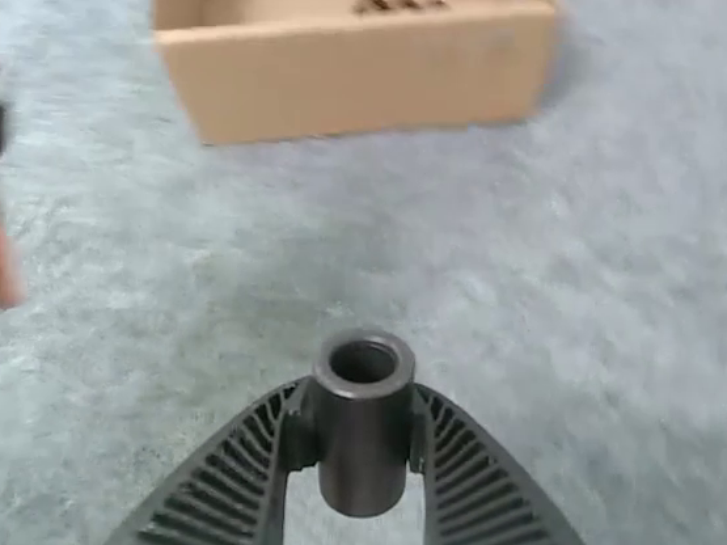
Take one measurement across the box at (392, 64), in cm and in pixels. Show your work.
Real size ≈ 18.7 cm
Edges: (165, 64), (549, 64)
Apparent size = 549 - 165 = 384 px
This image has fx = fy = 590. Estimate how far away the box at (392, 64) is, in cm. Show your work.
Distance = focal length * real size / apparent size = 590 * 18.7 / 384 = 28.7 cm
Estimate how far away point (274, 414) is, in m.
0.120
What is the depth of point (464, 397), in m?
0.256
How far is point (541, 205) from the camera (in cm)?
30.5
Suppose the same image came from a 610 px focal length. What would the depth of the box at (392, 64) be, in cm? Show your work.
Distance = focal length * real size / apparent size = 610 * 18.7 / 384 = 29.7 cm
